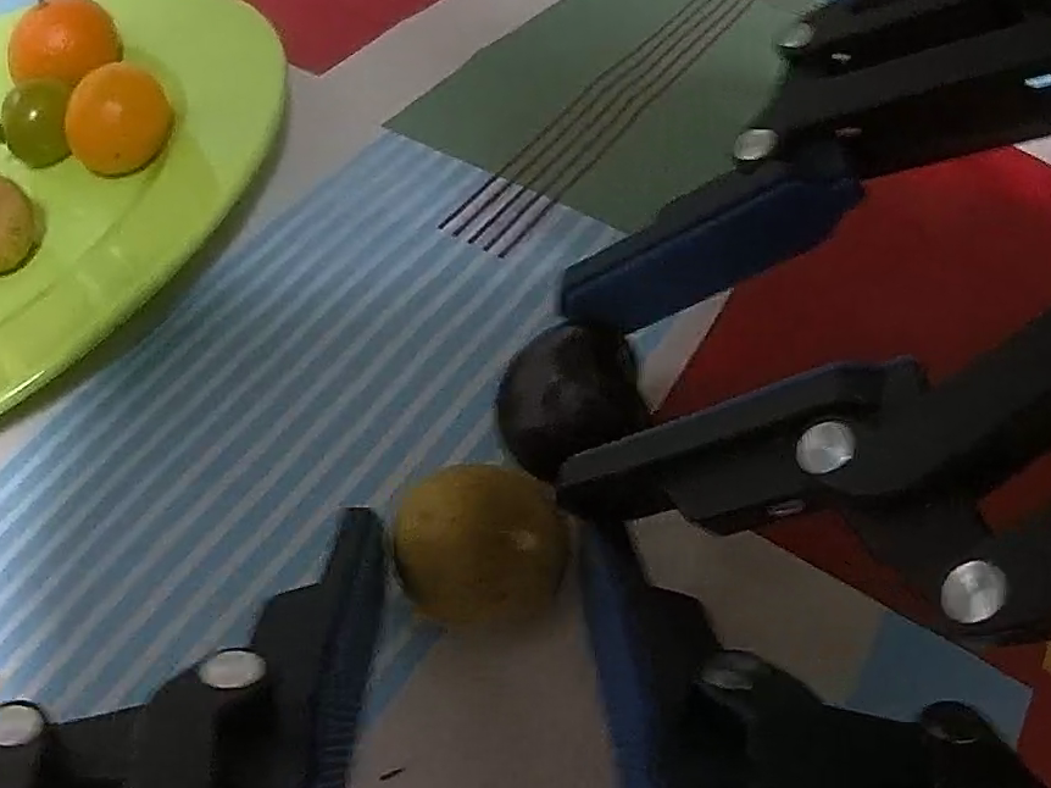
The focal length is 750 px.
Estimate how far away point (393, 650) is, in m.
0.118
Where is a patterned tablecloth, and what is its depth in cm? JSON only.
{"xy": [295, 293], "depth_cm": 16.8}
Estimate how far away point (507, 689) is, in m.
0.114
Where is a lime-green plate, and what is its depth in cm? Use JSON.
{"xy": [222, 84], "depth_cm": 20.0}
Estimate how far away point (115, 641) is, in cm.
11.7
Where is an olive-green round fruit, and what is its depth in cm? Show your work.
Location: (483, 544)
Endpoints: (391, 547), (571, 547)
Span in the image = 571 - 391 = 180 px
Actual span ~ 2.7 cm
Depth = focal length * actual span / span in the image = 750 * 2.7 / 180 = 11.3 cm
